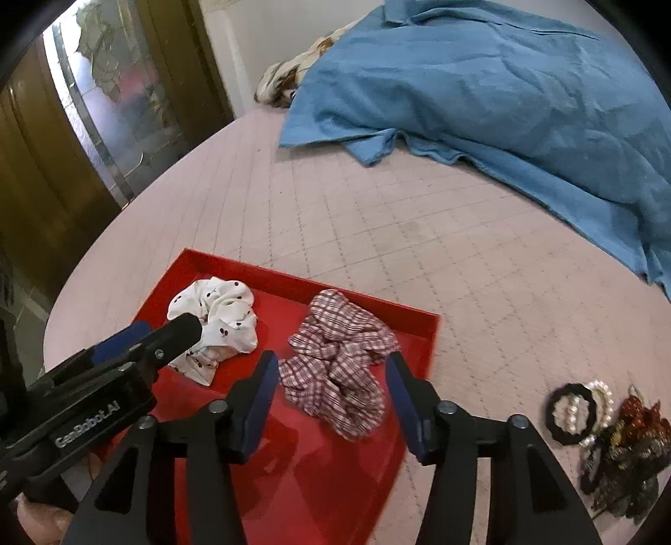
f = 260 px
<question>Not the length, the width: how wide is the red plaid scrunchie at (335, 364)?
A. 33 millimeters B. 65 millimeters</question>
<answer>B. 65 millimeters</answer>
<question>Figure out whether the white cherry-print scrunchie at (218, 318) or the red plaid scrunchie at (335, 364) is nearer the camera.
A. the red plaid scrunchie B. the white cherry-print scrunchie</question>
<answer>A. the red plaid scrunchie</answer>
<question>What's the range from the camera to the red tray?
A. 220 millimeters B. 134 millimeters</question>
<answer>B. 134 millimeters</answer>
